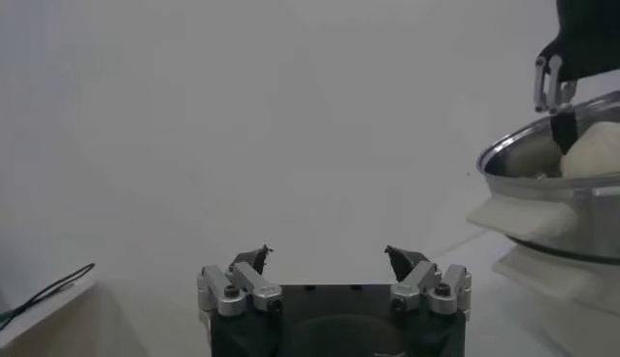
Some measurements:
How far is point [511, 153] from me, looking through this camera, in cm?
40.5
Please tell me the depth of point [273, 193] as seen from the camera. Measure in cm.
61.9
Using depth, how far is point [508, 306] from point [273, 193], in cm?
42.1
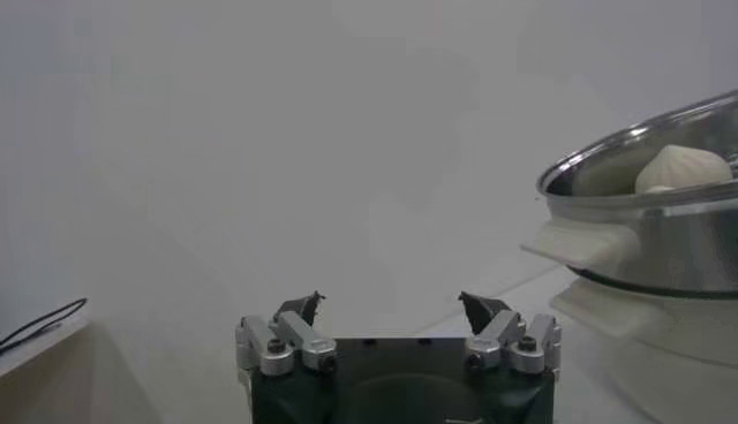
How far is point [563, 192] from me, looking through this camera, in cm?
38.4
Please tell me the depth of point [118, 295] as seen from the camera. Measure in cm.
60.8
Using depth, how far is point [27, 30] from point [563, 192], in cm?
73.1
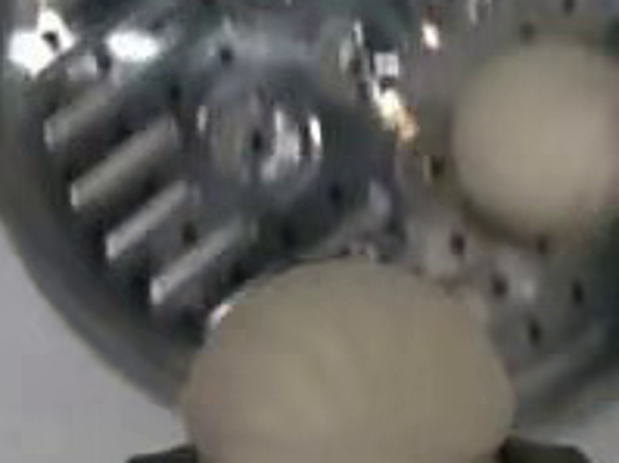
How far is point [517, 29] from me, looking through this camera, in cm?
41.7
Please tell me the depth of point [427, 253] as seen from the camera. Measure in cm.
39.8
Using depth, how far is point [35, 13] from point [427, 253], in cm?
17.5
